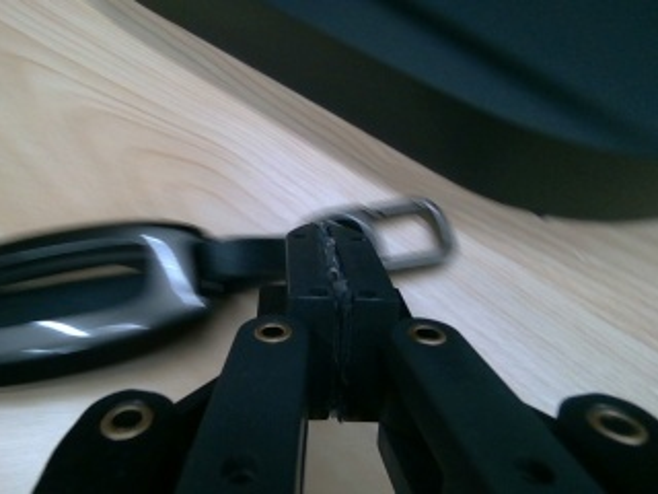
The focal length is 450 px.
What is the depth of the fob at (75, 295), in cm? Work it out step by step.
Actual size ~ 3.6 cm
Edge pixels: (63, 232), (90, 367)
Size in pixels = sqrt((90 - 63)**2 + (367 - 232)**2) = 138 px
Distance from the camera = focal length * actual size / size in pixels = 450 * 3.6 / 138 = 11.7 cm
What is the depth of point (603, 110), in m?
0.15
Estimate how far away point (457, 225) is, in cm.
12.9
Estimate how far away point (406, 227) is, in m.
0.13
